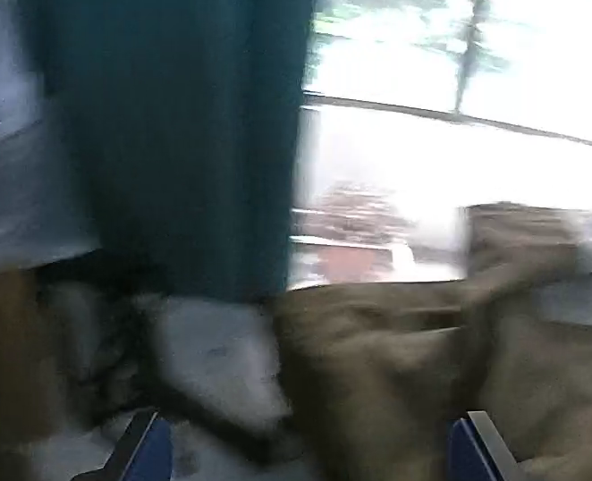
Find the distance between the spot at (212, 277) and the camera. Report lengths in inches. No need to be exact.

Approximately 14 in.

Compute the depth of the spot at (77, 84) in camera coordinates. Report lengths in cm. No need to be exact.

28 cm, roughly.

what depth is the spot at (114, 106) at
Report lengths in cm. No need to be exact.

That's 29 cm.

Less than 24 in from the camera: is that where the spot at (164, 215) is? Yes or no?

yes

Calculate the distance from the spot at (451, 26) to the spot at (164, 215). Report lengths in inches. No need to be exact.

Estimated: 63 in.

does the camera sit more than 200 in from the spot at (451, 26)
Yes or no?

no

